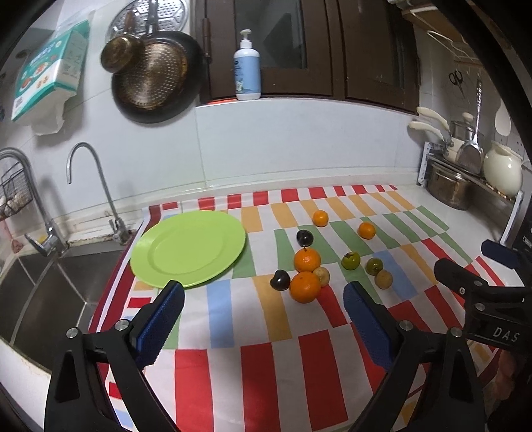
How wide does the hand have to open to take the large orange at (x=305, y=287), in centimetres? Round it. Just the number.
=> 4
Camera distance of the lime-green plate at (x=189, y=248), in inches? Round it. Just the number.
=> 14
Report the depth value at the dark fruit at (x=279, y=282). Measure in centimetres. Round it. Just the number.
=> 26
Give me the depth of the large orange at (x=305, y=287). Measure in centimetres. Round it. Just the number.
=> 24
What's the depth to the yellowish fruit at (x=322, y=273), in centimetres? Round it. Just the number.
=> 26
